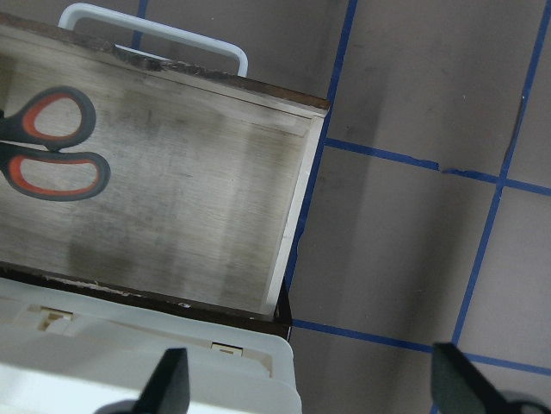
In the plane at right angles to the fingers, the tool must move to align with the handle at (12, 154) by 0.262 meters left and 0.085 meters up.
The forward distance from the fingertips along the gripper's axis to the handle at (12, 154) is 0.220 meters.
